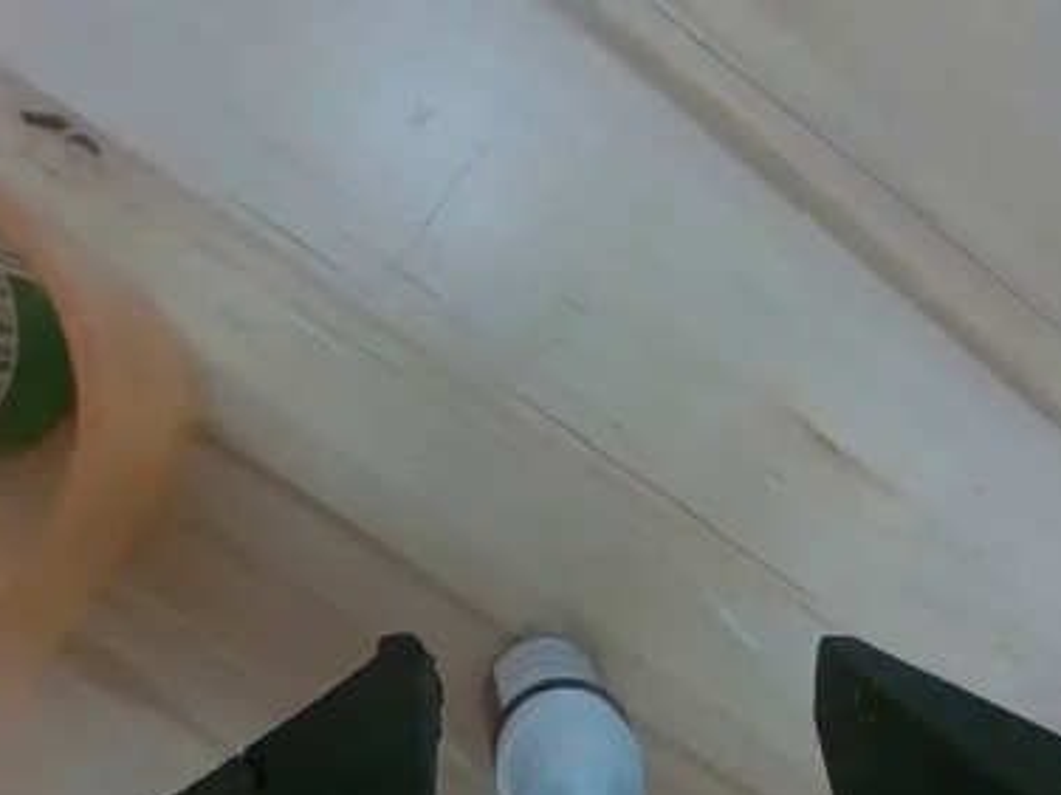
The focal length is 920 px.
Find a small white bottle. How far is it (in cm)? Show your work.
Location: (562, 754)
Edges: (494, 757), (641, 753)
Apparent size = sqrt((641 - 494)**2 + (757 - 753)**2) = 147 px
Actual size ~ 1.8 cm
Depth = focal length * actual size / apparent size = 920 * 1.8 / 147 = 11.3 cm
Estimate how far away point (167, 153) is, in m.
0.129
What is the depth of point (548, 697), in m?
0.116
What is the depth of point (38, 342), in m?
0.113
